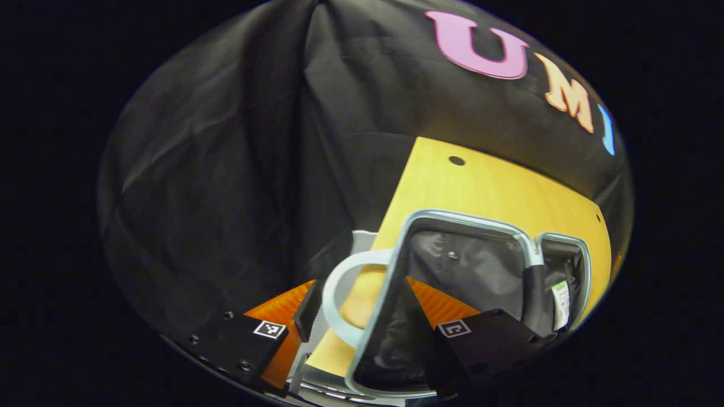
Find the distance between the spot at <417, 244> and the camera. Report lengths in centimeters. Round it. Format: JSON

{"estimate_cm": 24}

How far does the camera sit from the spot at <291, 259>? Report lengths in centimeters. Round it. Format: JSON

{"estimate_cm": 61}

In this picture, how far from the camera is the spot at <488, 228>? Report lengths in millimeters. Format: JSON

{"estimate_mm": 225}

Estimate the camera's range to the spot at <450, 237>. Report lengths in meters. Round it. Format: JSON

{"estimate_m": 0.25}

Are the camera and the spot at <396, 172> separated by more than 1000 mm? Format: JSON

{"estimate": false}

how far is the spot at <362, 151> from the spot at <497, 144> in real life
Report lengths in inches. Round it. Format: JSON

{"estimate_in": 20}

